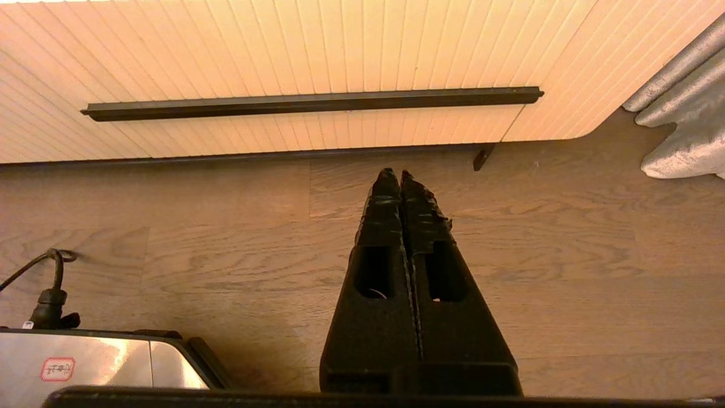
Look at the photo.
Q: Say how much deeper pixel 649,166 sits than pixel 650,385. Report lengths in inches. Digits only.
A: 4.6
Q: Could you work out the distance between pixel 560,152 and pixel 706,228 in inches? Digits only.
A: 11.3
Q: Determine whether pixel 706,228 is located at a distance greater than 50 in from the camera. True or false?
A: False.
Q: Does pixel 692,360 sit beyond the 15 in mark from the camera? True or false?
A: True.
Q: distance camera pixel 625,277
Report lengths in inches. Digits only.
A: 25.5
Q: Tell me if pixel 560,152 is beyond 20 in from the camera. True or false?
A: True.
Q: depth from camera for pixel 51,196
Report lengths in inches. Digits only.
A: 29.0
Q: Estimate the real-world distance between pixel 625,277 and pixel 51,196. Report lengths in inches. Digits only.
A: 44.1
